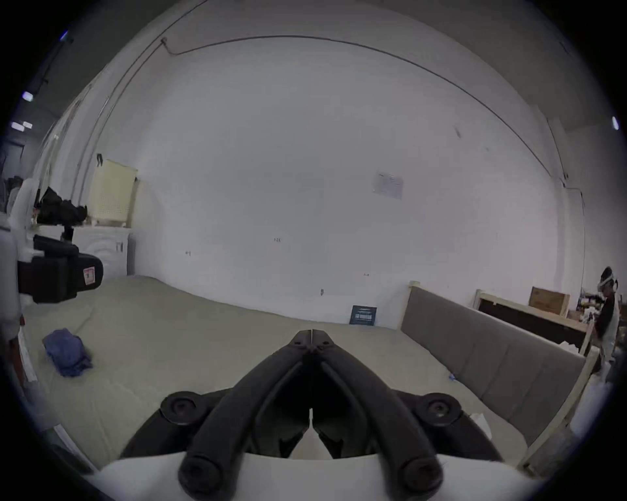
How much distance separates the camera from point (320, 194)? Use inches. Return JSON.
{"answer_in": 45.1}
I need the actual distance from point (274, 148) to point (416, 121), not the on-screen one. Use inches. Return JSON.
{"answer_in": 46.1}
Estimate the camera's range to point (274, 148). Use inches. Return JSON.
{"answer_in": 44.4}
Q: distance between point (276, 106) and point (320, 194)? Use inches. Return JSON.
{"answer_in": 31.7}
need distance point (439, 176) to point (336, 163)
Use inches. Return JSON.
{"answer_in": 32.7}
